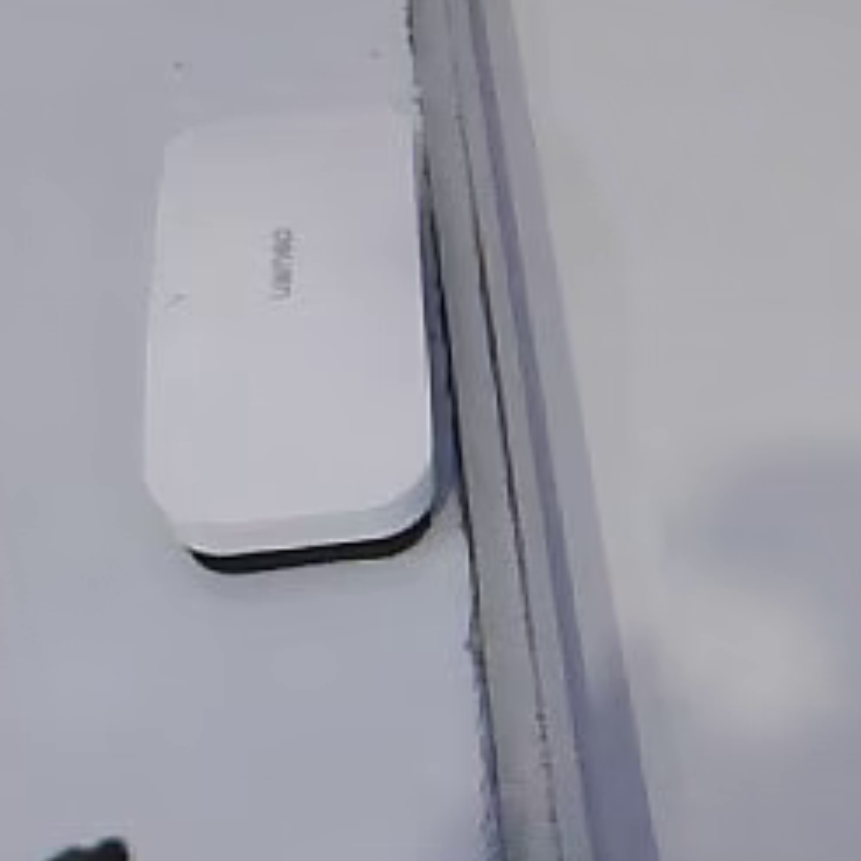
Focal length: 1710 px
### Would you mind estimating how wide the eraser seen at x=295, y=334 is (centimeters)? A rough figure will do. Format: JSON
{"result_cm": 6}

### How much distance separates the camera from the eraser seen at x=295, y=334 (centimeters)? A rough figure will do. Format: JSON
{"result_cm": 37}

